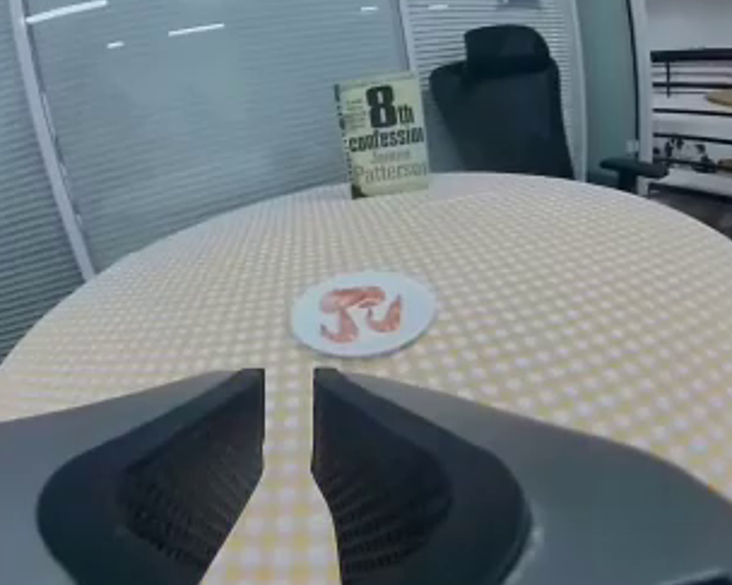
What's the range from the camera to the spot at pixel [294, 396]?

12.5 inches.

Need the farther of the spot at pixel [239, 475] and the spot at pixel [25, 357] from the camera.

The spot at pixel [25, 357].

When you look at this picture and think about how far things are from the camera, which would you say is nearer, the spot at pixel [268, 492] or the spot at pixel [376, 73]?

The spot at pixel [268, 492].

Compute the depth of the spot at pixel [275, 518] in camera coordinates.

8.8 inches.

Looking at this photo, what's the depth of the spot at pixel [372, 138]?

28.2 inches.

